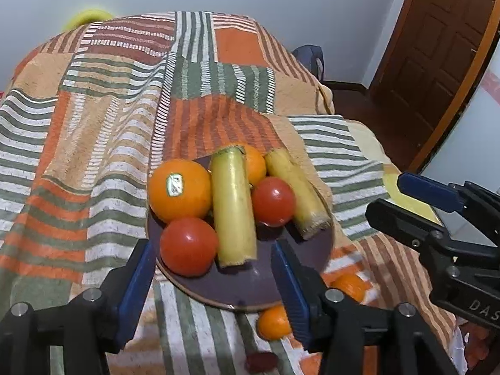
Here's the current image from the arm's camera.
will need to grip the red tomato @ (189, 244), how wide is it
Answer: Best guess: 4.6 centimetres.
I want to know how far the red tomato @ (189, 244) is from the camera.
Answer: I'd say 19.7 centimetres.
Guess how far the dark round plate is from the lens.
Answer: 21.4 centimetres.
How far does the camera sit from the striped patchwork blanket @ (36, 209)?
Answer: Close to 22.1 centimetres.
